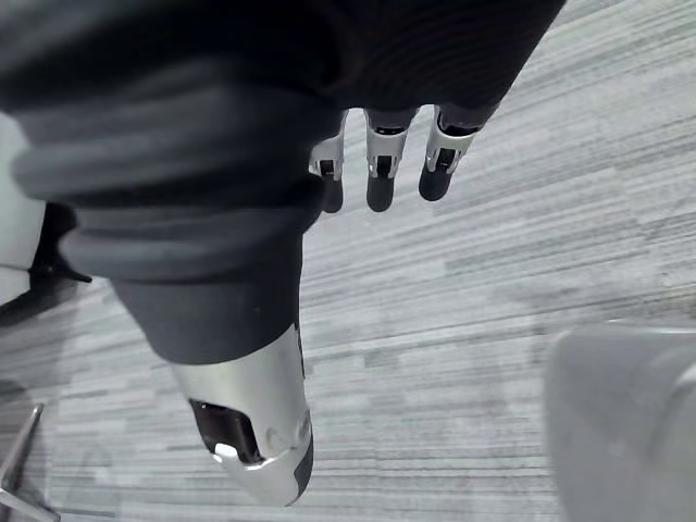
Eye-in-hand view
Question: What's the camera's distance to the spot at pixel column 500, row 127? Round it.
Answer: That's 24 inches.

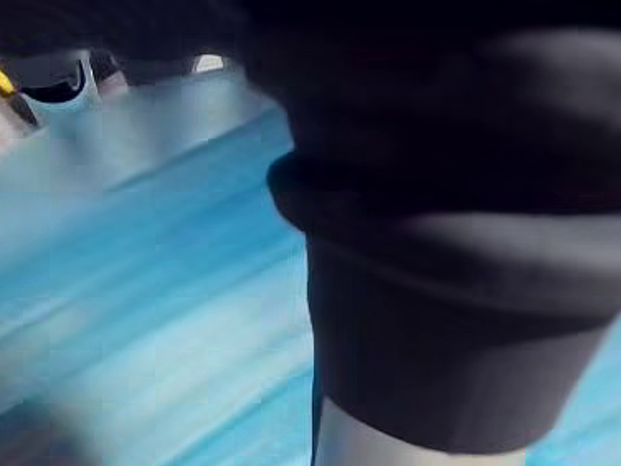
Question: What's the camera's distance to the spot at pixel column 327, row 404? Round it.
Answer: That's 3 inches.

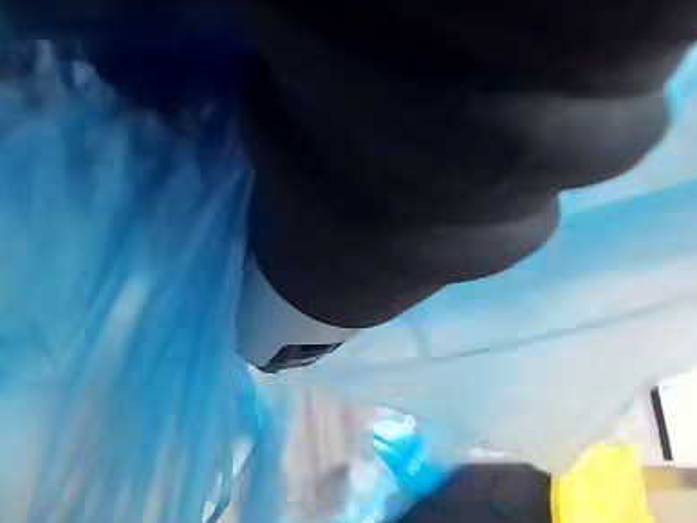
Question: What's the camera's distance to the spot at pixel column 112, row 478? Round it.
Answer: That's 4 inches.

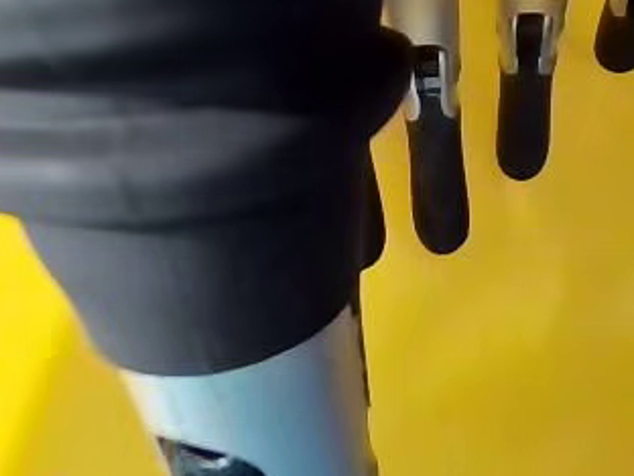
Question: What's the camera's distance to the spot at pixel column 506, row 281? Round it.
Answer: That's 8 inches.

